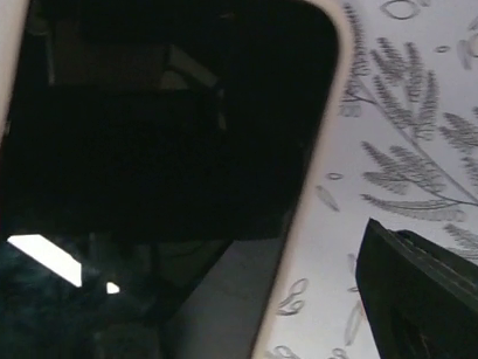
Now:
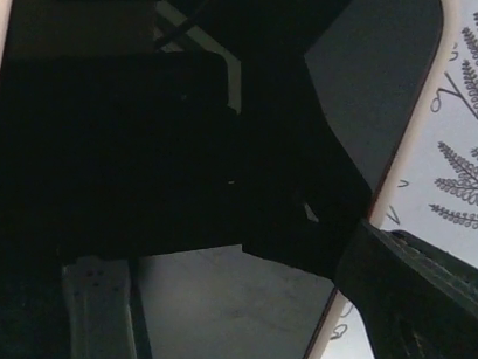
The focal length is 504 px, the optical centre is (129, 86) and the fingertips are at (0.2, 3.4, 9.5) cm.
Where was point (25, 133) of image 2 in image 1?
[31, 139]
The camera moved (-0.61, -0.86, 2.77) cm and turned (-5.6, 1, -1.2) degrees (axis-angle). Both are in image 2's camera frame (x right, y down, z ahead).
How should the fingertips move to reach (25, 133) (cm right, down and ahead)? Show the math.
In image 1: (31, 139)
Lens distortion: small
With the camera's turn undone = (31, 139) rotated by (5.6, -1, 1.2) degrees = (22, 87)
Disparity in y = 87 - 133 = -46 px
Pixels from centre = 87 - 86 = 1 px
Depth = (focal length * move down - pixels from centre * move ahead) / disparity = (504 * (-0.86) - 1 * 2.77) / (-46) = (-433.44 - 2.77) / (-46) = -436.21 / (-46) = 9.5 cm
Right of the camera = (x - centre x) * depth / focal length = (25 - 129) * 9.5 / 504 = -2.0 cm
Down from the camera = (y - centre y) * depth / focal length = (133 - 86) * 9.5 / 504 = 0.9 cm
Offset = (right, down, depth) - fingertips = (-2.0, 0.9, 9.5) - (0.2, 3.4, 9.5) = (-2.2, -2.5, 0.0) cm
Between the fingers? no
